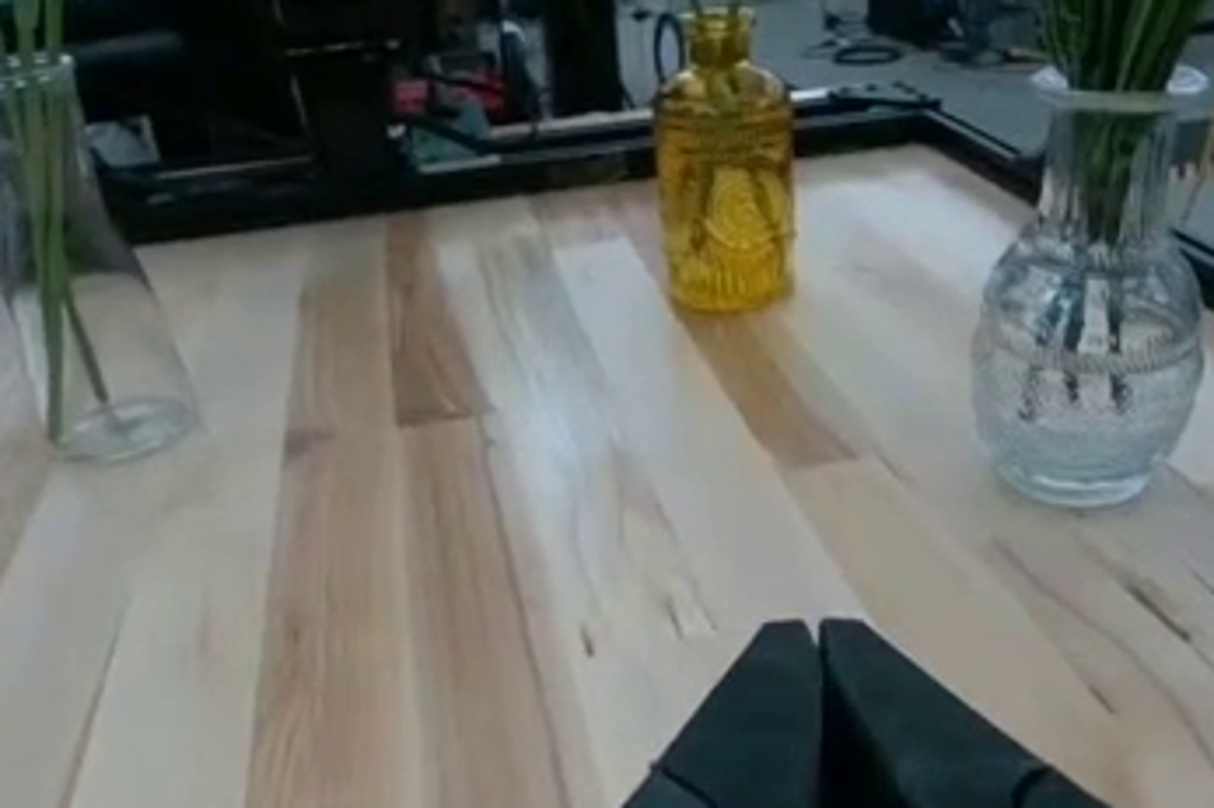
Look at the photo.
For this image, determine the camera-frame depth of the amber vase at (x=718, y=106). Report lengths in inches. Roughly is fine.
20 in

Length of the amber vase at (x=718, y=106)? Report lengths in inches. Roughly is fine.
5 in

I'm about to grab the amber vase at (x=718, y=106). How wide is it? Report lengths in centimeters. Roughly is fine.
6 cm

